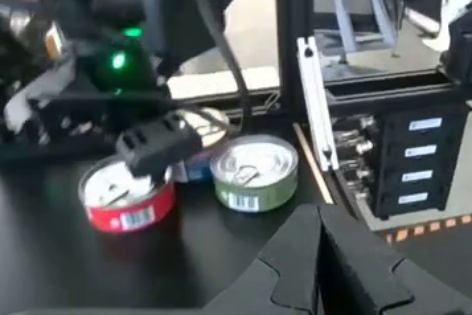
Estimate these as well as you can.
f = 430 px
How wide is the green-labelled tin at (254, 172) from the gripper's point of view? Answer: about 0.084 m
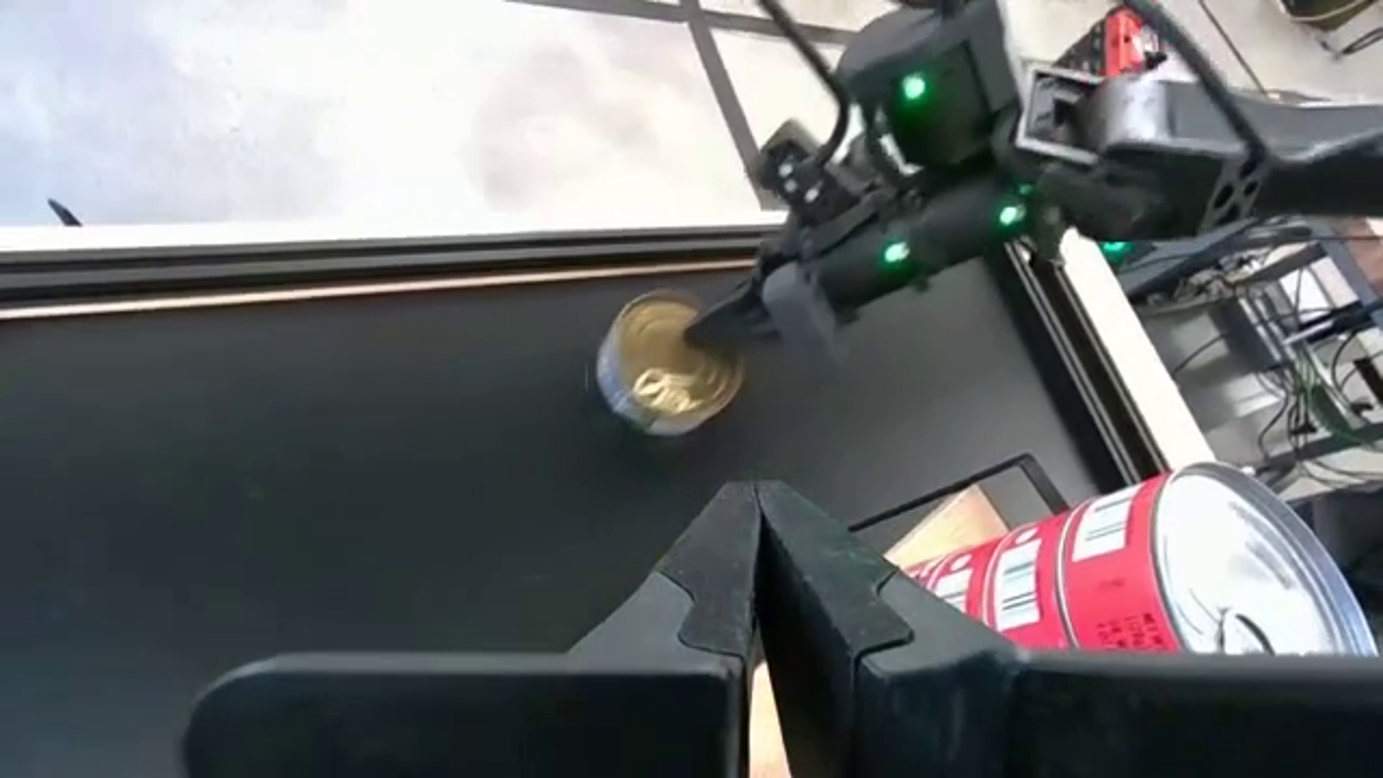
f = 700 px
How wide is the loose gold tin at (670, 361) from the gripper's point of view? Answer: about 0.087 m
